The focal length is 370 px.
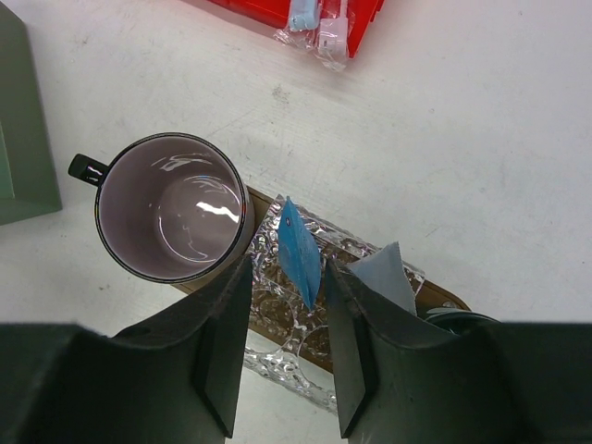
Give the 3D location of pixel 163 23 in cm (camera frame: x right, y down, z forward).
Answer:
(-12.5, -18.8, 34.4)

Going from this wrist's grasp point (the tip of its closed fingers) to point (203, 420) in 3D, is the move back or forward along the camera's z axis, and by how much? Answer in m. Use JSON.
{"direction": "back", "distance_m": 0.076}

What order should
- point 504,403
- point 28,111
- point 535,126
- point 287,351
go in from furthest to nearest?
point 535,126 > point 28,111 > point 287,351 > point 504,403

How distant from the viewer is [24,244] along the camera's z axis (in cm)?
32.4

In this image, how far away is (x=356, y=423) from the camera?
0.084 m

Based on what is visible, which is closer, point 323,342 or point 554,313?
point 323,342

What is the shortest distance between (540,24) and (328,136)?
0.758ft

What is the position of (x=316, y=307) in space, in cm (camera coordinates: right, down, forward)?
(1.3, 5.1, 21.2)

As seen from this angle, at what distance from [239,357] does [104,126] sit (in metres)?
0.298

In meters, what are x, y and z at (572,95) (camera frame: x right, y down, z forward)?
(0.259, -0.117, 0.335)

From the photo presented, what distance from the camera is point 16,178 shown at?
27.5 centimetres

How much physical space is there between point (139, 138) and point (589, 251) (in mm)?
419

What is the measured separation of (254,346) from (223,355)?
125 mm

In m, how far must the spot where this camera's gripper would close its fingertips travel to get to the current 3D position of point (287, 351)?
0.084

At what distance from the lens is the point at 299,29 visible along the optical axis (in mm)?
281

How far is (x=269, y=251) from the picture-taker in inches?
8.45

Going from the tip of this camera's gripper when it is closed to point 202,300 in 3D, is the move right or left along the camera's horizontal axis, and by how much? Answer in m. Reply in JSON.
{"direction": "left", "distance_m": 0.022}

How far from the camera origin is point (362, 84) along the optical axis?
337 millimetres

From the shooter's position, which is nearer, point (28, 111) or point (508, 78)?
point (28, 111)

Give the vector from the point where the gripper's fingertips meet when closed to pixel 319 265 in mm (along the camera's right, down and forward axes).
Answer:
(13, -1, 1)

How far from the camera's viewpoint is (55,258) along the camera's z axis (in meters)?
0.322

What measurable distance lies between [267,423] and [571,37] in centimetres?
44.9

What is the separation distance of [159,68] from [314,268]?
0.286 m

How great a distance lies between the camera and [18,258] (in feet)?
1.058

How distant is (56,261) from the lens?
322mm

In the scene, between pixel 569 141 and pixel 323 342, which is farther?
pixel 569 141

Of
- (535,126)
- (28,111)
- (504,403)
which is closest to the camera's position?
(504,403)
